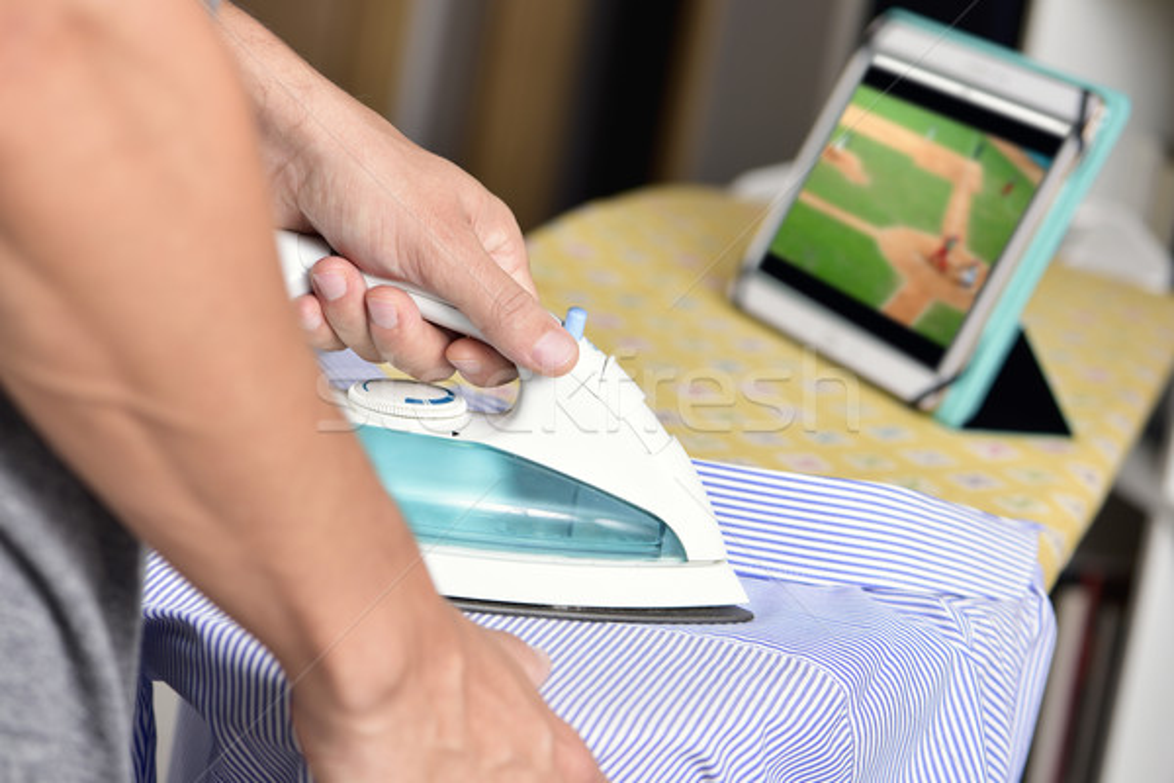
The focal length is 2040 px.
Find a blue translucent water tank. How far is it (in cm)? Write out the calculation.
Location: (507, 502)
Opposite edges: (370, 459), (683, 552)
Span in pixels = √((683 - 370)² + (552 - 459)²) = 327 px
True span ≈ 13.5 cm
Depth = focal length × true span / span in pixels = 2040 × 13.5 / 327 = 84.2 cm
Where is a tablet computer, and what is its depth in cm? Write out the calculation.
Location: (912, 204)
Opposite edges: (822, 353), (1006, 59)
Span in pixels = √((1006 - 822)² + (353 - 59)²) = 347 px
True span ≈ 19.6 cm
Depth = focal length × true span / span in pixels = 2040 × 19.6 / 347 = 115.2 cm
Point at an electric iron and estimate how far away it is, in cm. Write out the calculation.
Location: (541, 486)
Opposite edges: (282, 271), (748, 619)
Span in pixels = √((748 - 282)² + (619 - 271)²) = 582 px
True span ≈ 24.0 cm
Depth = focal length × true span / span in pixels = 2040 × 24.0 / 582 = 84.1 cm
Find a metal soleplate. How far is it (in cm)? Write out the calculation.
Location: (613, 611)
Opposite edges: (449, 599), (750, 619)
Span in pixels = √((750 - 449)² + (619 - 599)²) = 302 px
True span ≈ 12.0 cm
Depth = focal length × true span / span in pixels = 2040 × 12.0 / 302 = 81.1 cm
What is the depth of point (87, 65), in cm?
55.4
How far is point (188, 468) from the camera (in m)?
0.588
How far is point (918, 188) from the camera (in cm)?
115.8
